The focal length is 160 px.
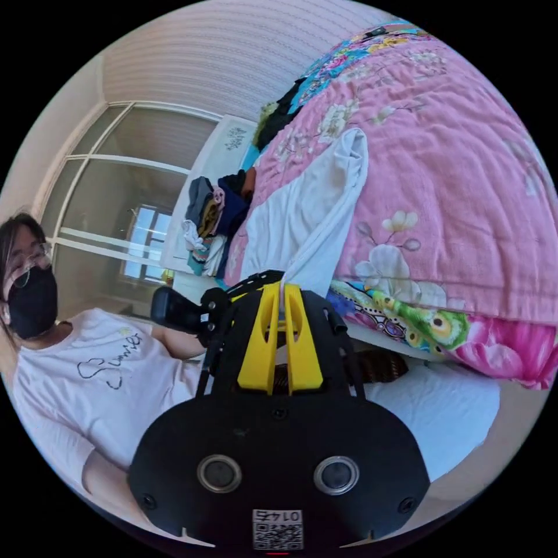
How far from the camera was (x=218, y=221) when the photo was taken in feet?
2.298

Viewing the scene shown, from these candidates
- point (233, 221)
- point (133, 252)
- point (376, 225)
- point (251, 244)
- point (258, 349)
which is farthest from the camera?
point (133, 252)

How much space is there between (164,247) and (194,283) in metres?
0.397

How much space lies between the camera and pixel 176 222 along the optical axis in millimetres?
1105

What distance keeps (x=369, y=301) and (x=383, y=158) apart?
18.4 centimetres

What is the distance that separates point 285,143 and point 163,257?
116.4 centimetres

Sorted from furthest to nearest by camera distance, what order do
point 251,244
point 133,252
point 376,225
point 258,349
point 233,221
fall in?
point 133,252, point 233,221, point 251,244, point 376,225, point 258,349

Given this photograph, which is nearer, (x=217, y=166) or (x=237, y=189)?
(x=237, y=189)

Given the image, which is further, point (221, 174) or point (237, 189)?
point (221, 174)

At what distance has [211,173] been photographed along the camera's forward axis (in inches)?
45.79

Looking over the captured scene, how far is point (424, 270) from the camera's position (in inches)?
4.51

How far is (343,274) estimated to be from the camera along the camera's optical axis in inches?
7.59

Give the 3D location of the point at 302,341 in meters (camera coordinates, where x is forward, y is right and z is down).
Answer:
(0.075, 0.011, 0.027)

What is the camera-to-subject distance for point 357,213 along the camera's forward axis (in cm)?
18.2

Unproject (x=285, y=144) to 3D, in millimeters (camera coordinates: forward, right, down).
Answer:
(469, 22, -514)

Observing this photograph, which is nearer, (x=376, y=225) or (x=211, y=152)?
(x=376, y=225)

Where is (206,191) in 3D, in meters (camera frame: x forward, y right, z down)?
(0.621, -0.326, -0.419)

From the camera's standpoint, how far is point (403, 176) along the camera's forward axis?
0.420 feet

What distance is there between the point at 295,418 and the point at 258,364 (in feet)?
0.093

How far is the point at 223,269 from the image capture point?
931 millimetres

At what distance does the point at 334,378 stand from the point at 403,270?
0.442 feet

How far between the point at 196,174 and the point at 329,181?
1421 millimetres

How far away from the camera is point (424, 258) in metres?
0.114
